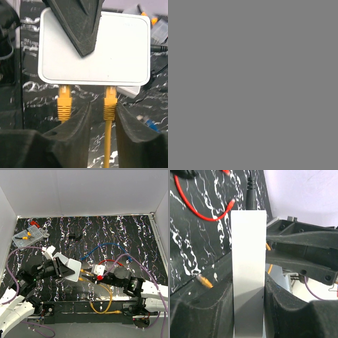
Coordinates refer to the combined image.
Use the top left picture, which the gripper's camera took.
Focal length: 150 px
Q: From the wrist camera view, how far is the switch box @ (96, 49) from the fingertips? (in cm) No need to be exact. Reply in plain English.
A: Measured at the fingertips, my distance to the switch box @ (96, 49) is 5 cm.
